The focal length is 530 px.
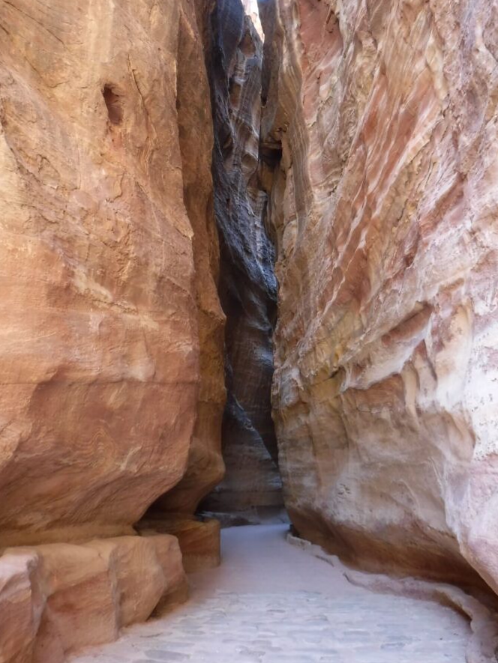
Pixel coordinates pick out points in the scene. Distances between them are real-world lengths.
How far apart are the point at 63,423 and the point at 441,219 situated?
3.69 meters

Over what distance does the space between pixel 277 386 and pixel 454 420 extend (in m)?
9.58

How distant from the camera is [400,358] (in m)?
5.63

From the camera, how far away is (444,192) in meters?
4.66

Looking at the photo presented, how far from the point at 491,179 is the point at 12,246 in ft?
11.6

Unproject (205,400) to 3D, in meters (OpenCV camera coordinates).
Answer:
(-0.77, 1.21, 9.34)

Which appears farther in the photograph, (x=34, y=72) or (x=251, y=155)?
(x=251, y=155)

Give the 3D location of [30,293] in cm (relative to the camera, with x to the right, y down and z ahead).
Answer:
(-168, -29, 405)

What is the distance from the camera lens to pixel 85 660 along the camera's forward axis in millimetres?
3800

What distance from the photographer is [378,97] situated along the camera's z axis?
698 centimetres

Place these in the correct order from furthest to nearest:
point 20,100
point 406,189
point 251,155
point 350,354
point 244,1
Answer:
point 244,1 → point 251,155 → point 350,354 → point 406,189 → point 20,100

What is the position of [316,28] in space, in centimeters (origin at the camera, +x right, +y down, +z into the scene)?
(151, -675, 1160)

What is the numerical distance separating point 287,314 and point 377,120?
6708 millimetres

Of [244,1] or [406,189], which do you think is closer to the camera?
[406,189]

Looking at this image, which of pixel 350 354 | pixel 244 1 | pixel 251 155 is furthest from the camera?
pixel 244 1

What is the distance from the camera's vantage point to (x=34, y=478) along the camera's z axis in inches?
165

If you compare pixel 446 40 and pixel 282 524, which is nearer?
pixel 446 40

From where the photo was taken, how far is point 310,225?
10.7 meters

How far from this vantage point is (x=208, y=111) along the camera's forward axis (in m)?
9.82

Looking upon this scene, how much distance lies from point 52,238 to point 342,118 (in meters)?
6.65

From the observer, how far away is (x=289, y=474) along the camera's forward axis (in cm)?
1209

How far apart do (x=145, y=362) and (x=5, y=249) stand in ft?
5.57

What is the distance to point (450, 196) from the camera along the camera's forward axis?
458 cm
